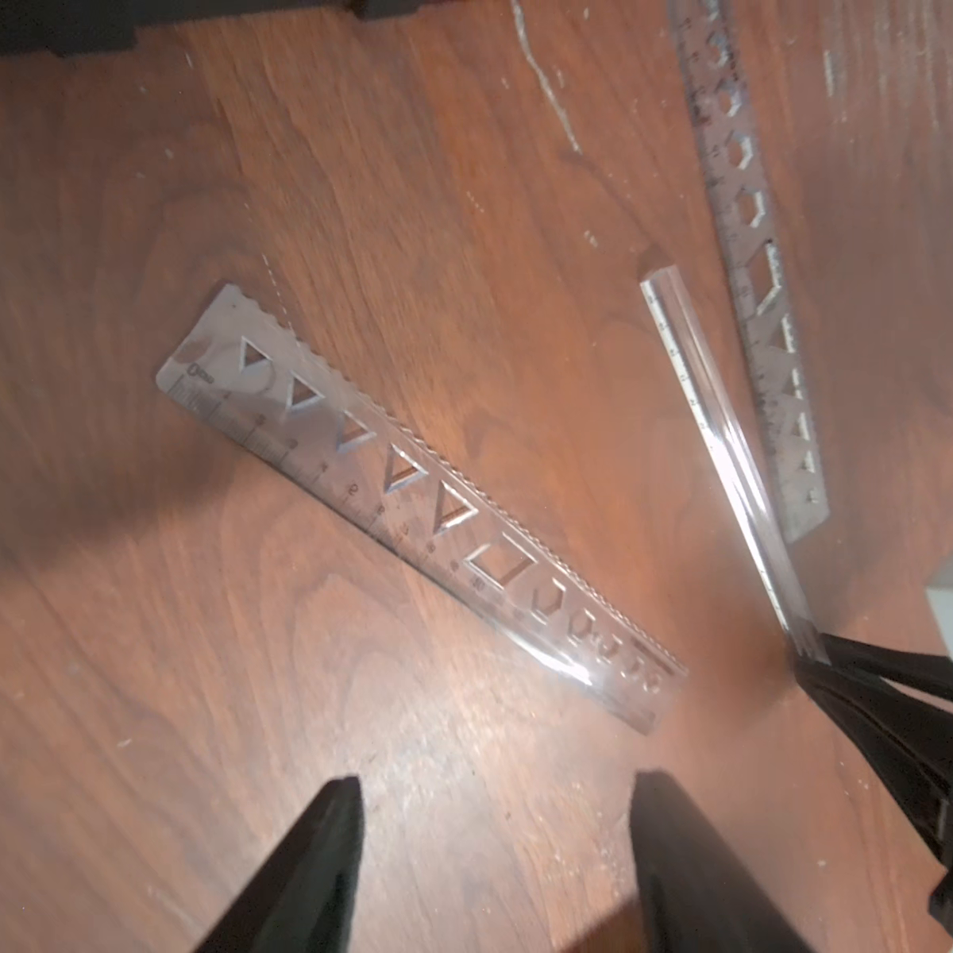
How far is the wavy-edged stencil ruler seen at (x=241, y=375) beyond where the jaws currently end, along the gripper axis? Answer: Around 3.1 in.
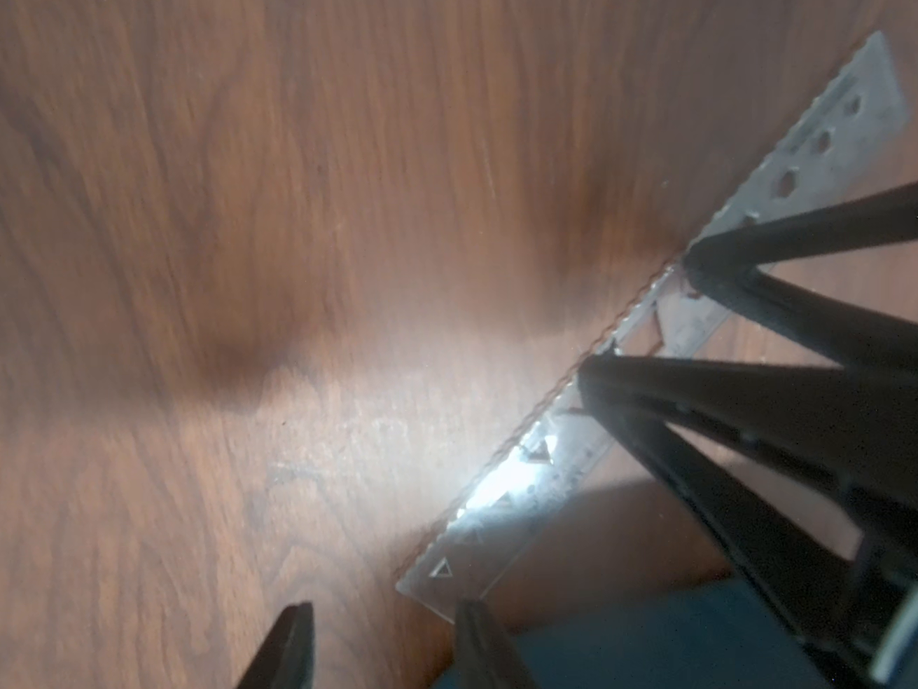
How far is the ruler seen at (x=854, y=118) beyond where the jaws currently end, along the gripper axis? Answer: Around 3.9 in.
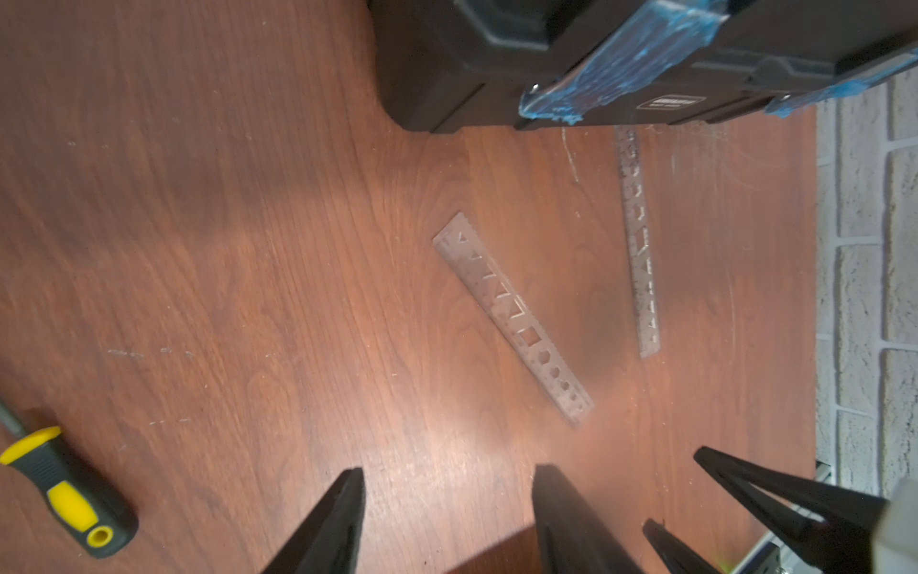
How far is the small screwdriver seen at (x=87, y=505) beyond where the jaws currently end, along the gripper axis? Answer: Around 1.0 in.
